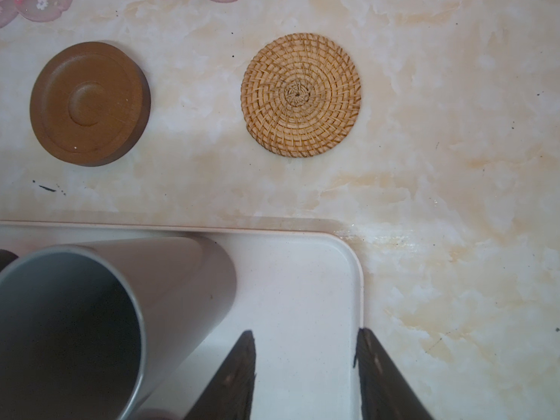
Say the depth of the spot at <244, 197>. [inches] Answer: 9.0 in.
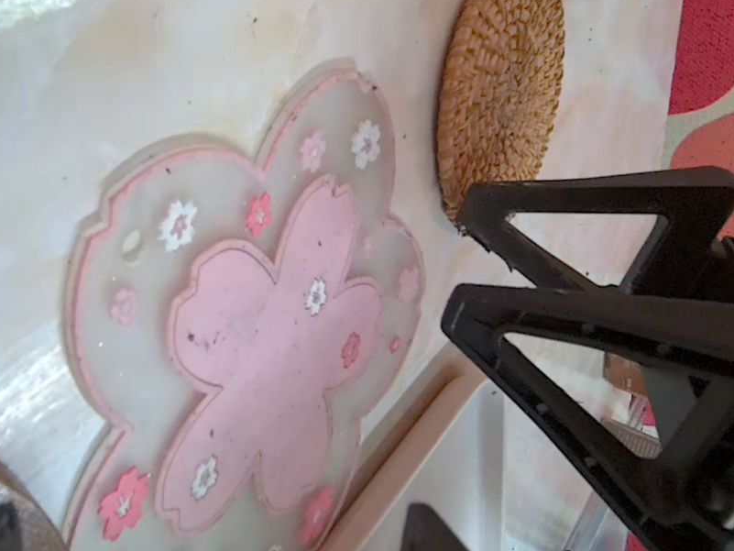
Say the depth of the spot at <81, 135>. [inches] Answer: 4.3 in.
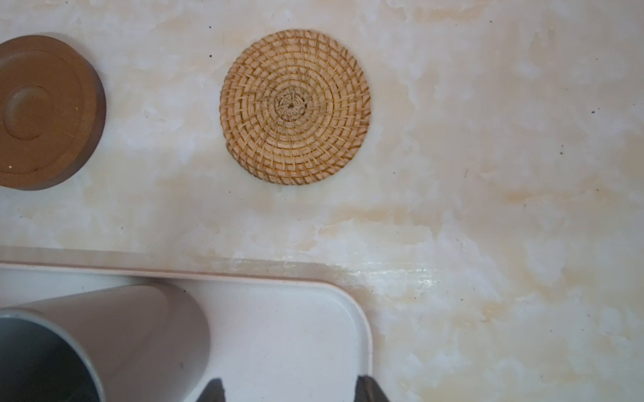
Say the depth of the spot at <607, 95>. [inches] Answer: 9.9 in.
